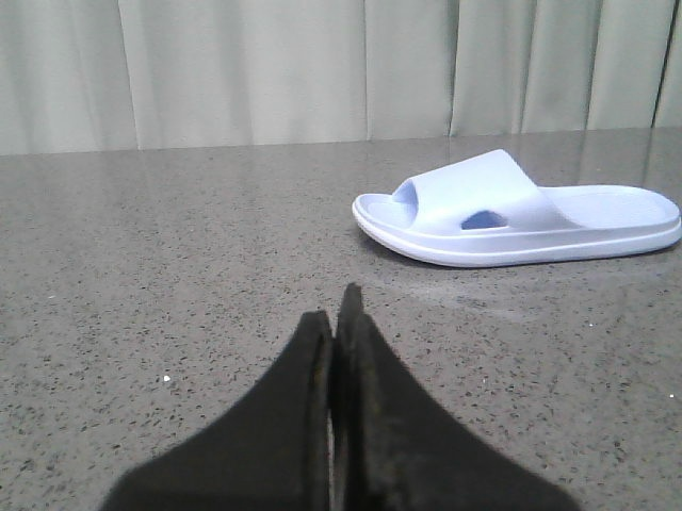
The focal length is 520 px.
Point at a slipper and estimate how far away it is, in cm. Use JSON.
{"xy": [474, 212], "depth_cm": 35.5}
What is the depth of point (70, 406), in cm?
24.2
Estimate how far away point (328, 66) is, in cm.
69.1
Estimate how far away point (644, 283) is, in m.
0.326
